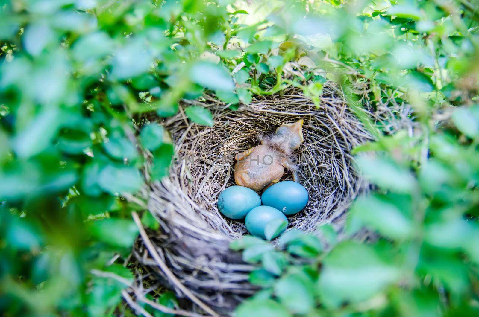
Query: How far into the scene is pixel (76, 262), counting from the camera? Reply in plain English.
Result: Depth: 3.9 inches.
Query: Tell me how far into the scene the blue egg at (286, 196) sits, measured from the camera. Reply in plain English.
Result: It's 7.7 inches away.
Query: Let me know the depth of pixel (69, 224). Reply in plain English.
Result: The depth is 4.1 inches.
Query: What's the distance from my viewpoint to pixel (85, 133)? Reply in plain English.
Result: Roughly 4.3 inches.
